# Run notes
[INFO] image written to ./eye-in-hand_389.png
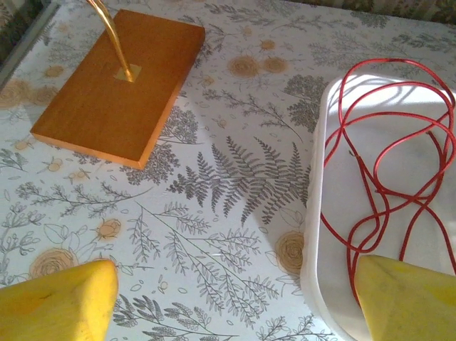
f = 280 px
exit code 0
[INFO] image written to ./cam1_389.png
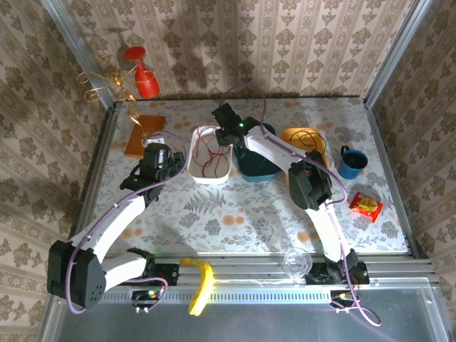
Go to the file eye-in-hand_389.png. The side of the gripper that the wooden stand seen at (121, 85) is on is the left.
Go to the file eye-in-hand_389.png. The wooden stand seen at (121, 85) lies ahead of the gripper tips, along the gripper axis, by 0.25 meters.
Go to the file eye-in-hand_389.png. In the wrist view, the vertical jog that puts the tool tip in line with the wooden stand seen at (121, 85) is 0.02 meters up.
